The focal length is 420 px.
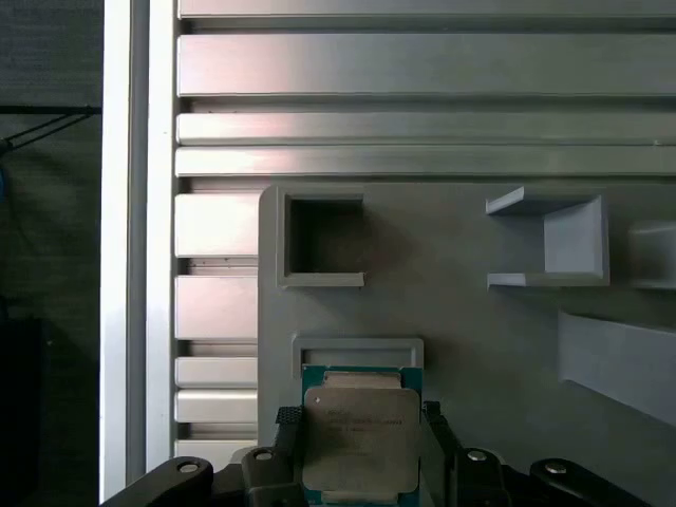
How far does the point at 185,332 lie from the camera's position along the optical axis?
0.204 metres

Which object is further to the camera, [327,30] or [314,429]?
[327,30]

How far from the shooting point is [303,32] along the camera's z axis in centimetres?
21.1

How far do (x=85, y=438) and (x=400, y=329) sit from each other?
1.151 metres

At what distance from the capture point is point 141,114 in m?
0.208

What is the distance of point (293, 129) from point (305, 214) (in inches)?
1.84

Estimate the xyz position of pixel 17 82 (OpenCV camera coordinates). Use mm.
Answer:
(-842, -463, 1096)

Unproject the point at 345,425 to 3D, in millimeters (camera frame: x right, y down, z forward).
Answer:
(4, 60, 151)

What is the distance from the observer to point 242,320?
8.01 inches

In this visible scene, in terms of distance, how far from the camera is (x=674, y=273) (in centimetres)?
17.4

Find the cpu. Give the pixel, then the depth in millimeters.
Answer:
[359,449], 151 millimeters

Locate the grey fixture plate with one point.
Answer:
(465, 318)

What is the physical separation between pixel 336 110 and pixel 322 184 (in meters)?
0.040

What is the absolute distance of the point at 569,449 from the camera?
0.638ft

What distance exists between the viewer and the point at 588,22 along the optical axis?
0.208 meters

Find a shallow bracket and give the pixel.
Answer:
(358, 352)

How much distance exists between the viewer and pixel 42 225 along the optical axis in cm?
107.2

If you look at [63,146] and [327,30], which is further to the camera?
[63,146]

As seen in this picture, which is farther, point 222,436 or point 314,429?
point 222,436

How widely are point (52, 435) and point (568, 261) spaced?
1264 millimetres
